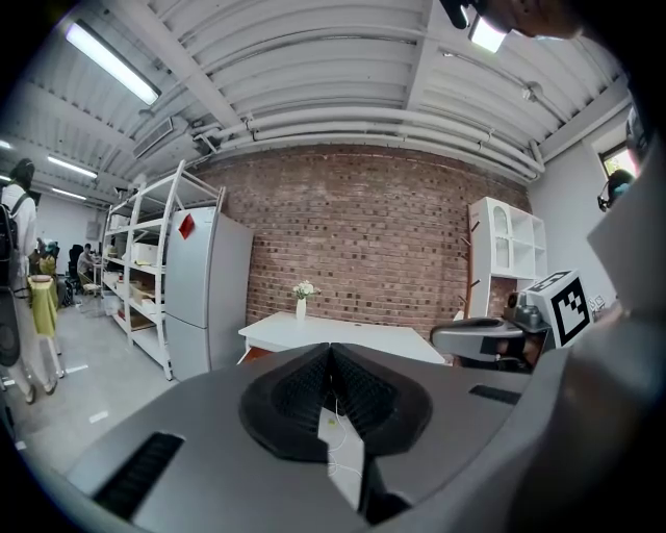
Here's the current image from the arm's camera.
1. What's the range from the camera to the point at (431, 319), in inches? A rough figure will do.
51
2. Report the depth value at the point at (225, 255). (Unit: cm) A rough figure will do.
110
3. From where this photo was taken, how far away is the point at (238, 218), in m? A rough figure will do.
1.58
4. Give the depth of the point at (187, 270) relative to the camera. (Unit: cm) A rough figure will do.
92
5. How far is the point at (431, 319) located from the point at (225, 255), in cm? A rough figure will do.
187
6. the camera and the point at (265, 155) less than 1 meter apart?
Nope.
